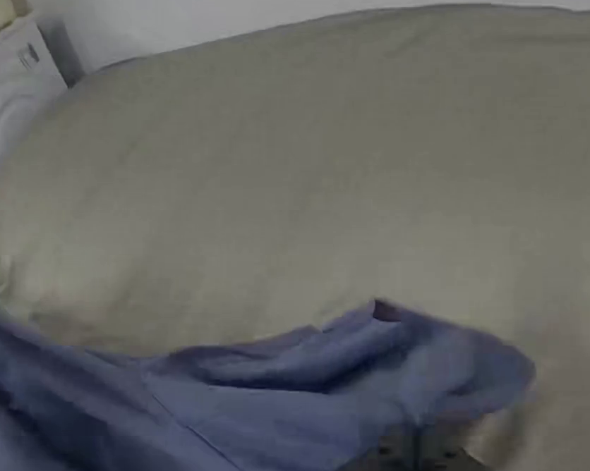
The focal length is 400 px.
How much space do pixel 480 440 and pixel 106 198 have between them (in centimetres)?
53.5

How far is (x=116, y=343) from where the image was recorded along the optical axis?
0.344m

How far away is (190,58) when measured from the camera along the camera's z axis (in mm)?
957

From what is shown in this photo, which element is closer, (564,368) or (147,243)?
(564,368)

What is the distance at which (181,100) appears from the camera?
0.716 meters

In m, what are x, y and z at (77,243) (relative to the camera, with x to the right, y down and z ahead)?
(-0.286, 0.007, 0.487)

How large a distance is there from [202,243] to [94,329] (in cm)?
13.8

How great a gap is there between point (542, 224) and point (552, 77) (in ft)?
0.899

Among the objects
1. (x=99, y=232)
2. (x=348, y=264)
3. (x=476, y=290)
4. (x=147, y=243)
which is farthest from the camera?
(x=99, y=232)

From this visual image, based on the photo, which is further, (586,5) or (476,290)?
(586,5)

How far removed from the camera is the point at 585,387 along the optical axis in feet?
0.594

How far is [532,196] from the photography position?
29.2cm

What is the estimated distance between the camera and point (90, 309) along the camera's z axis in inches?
15.35

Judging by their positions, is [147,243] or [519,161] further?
[147,243]

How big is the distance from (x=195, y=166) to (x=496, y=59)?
434 mm

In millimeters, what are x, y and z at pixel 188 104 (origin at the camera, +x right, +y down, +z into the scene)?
(-198, -225, 685)

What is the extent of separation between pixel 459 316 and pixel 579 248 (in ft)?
0.358

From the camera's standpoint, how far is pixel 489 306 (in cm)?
24.4

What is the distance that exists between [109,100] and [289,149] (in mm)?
706

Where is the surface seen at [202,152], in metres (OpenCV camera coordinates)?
(-0.125, -0.107, 0.524)

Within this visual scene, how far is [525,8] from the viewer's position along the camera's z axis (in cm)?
64.8

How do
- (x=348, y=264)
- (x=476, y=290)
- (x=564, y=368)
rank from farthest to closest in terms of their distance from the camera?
1. (x=348, y=264)
2. (x=476, y=290)
3. (x=564, y=368)

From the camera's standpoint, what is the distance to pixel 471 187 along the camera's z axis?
322 millimetres
